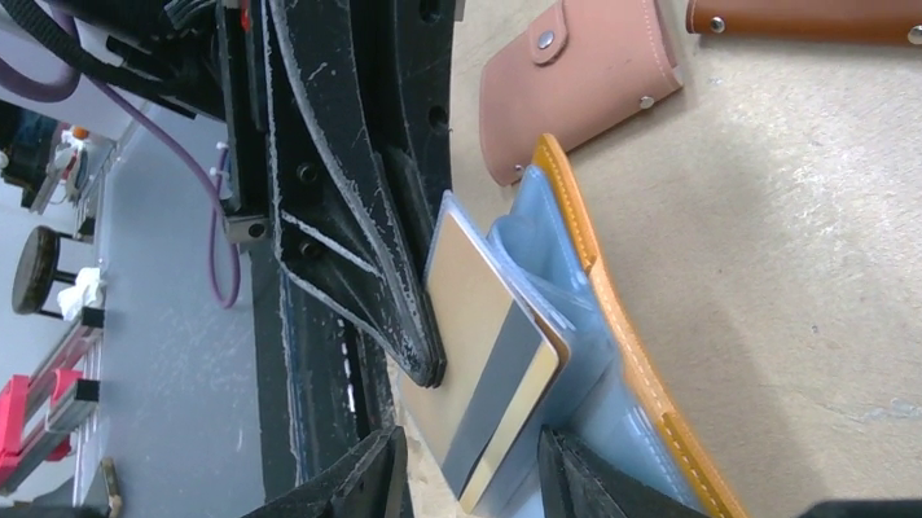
Would a sideways shift to the camera's right take the gripper away from or toward the brown wallet located at (x=907, y=25)? -> Toward.
To pass between the pink wallet located at (x=582, y=71) and the brown wallet located at (x=907, y=25) without going around either, which side of the pink wallet located at (x=582, y=71) should the fingers skim past, right or left? -> Right.
